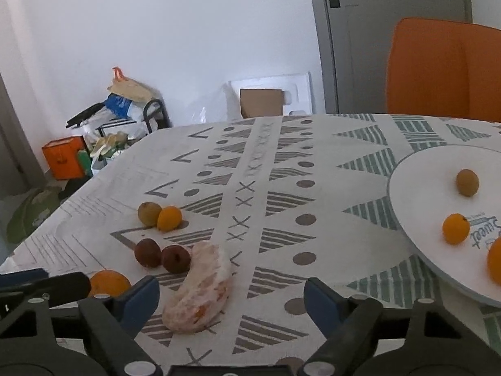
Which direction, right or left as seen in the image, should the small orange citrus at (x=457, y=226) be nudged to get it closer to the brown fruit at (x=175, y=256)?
left
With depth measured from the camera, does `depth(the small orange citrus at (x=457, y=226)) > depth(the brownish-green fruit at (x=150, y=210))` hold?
no
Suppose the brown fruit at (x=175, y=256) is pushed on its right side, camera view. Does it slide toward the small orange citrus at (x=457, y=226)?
no
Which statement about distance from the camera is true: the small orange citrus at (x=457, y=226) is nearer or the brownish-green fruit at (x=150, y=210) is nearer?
the small orange citrus is nearer
